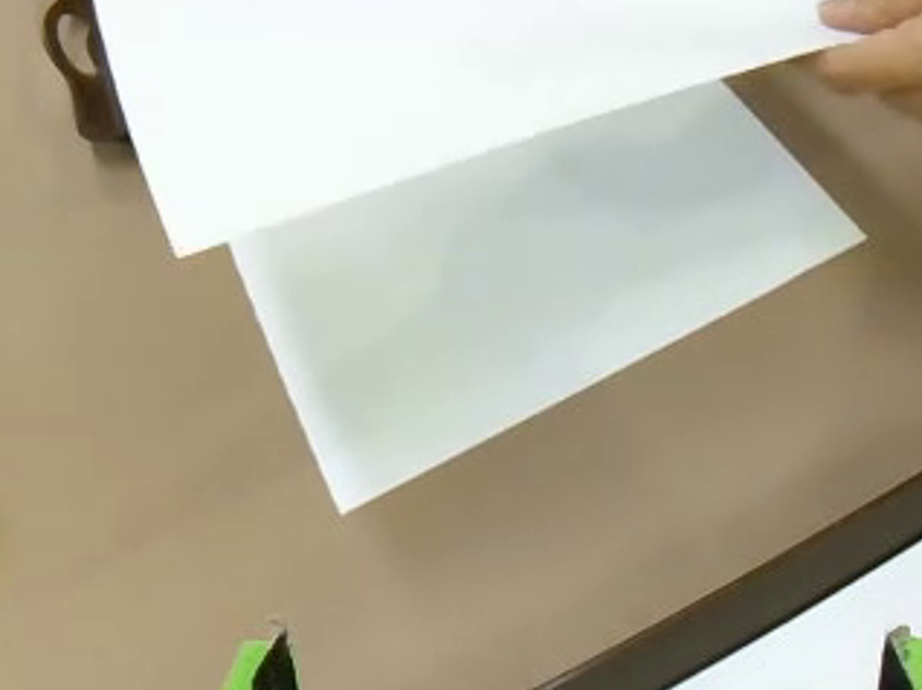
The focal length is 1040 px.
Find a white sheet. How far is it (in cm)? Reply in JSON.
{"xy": [436, 308], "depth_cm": 52.9}
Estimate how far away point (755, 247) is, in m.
0.53
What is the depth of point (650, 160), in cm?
56.4
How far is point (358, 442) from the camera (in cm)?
49.3
